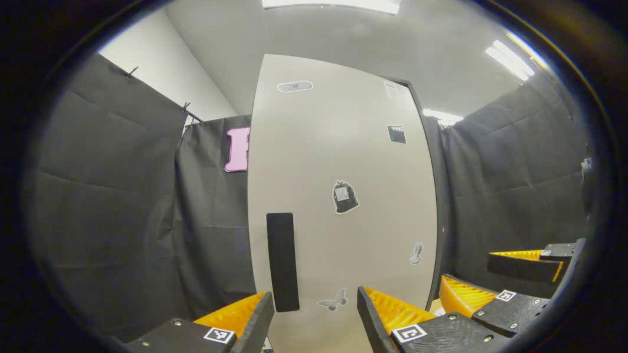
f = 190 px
Looking at this photo, what's the depth of the spot at pixel <228, 295>? Reply in plain English.
Answer: I'd estimate 70.7 centimeters.
Measure the straight-line distance from the spot at pixel <228, 295> to the spot at pixel <179, 268>. Reply in plain English.
Answer: The distance is about 31.9 centimeters.
Give me the range from the camera to the spot at pixel <206, 296>. Reply in plain English.
Answer: 68.4 centimeters, roughly.
Find the depth of the spot at pixel <179, 268>. Reply in plain English.
Answer: 70.6 centimeters.
Guess how far the spot at pixel <190, 295> is from the lens. Reply in plain English.
Answer: Roughly 66.6 centimeters from the viewpoint.
Estimate the true distance between the spot at pixel <206, 296> and the spot at pixel <190, 295>. Reply in plain English.
Answer: Close to 10.8 centimeters.
At what distance from the camera does the spot at pixel <188, 227> appear? Reply in plain English.
Answer: The spot at pixel <188, 227> sits about 77.7 centimeters away.
